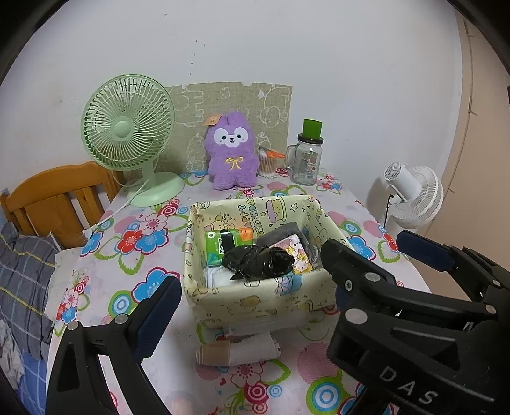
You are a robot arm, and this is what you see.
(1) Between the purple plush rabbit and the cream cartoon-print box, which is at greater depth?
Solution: The purple plush rabbit
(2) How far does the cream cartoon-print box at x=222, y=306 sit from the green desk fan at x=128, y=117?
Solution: ~14.3 inches
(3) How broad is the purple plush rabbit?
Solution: ~4.7 inches
